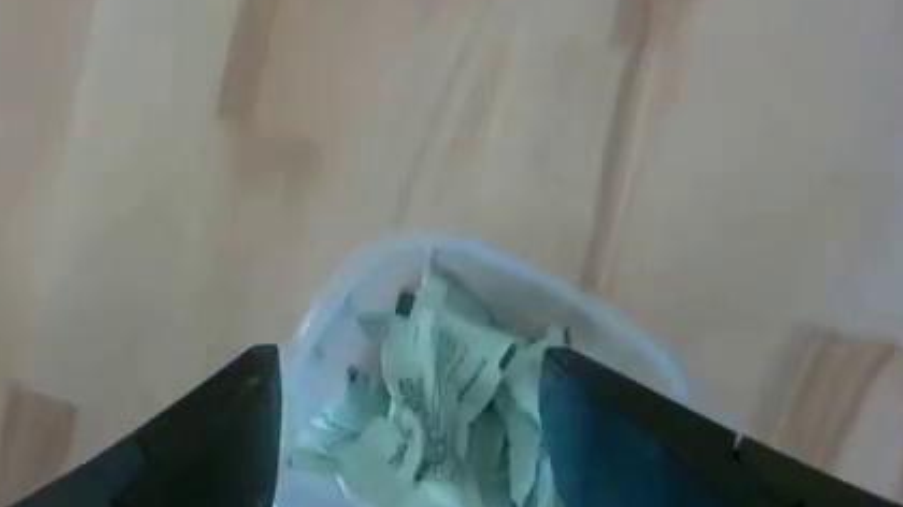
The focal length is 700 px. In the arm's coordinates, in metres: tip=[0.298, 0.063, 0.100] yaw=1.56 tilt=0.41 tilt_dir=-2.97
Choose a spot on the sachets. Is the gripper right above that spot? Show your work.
Sachets: at (450, 443)
Spot straight below the gripper: (413, 352)
Error right in the image: about 0.007 m
Error up in the image: about -0.020 m
Image right, in the arm's axes = (cos(yaw), sin(yaw)) = (cos(1.56), sin(1.56)) = (0.011, 1.000)
Image up, in the arm's axes = (-sin(yaw), cos(yaw)) = (-1.000, 0.011)
Move = error right * image right + error up * image up = 0.007 * (0.011, 1.000) + (-0.020) * (-1.000, 0.011) = (0.020, 0.007) m
New position = tip + move = (0.298, 0.063) + (0.020, 0.007) = (0.318, 0.070) m
Length of the move = sqrt(0.020^2 + 0.007^2) = 0.021 m
Lined up (within 0.02 m)? 0.021 >= 0.02, so no
